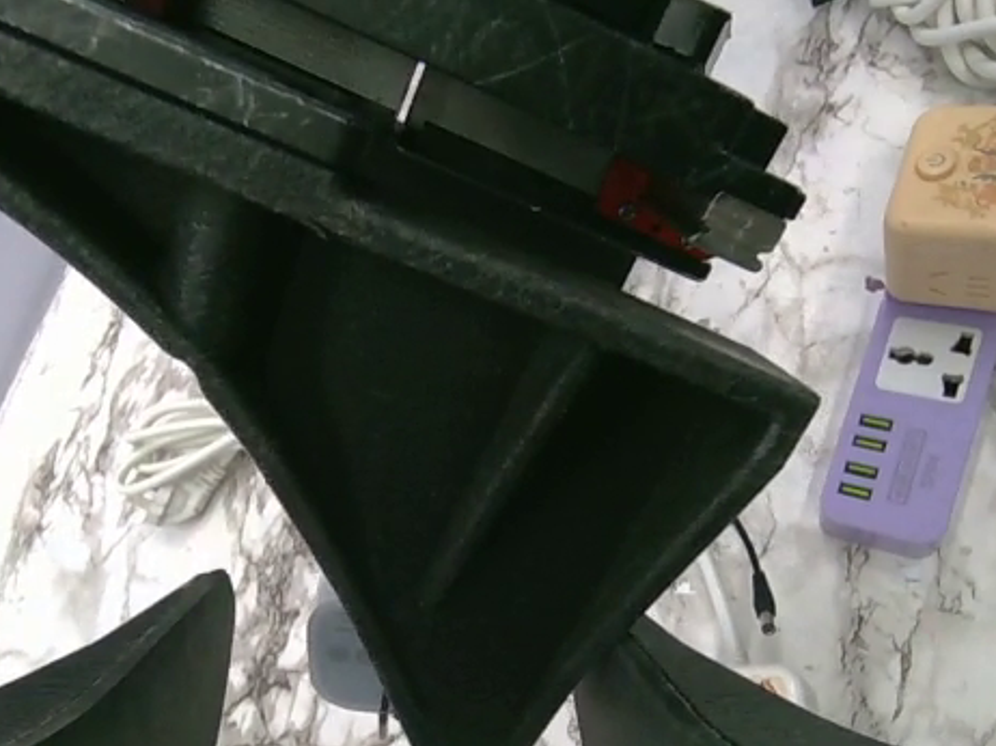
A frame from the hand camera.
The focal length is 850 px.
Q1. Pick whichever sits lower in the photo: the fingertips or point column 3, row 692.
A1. point column 3, row 692

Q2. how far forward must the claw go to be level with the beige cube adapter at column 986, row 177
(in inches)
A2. 7.9

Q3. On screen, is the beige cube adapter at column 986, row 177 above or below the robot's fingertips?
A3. above

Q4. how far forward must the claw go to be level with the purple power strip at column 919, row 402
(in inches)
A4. 6.8

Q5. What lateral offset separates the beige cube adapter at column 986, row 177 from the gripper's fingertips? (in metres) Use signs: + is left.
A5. -0.208

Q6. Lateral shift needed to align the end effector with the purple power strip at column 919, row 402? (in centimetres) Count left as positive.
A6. -21.0

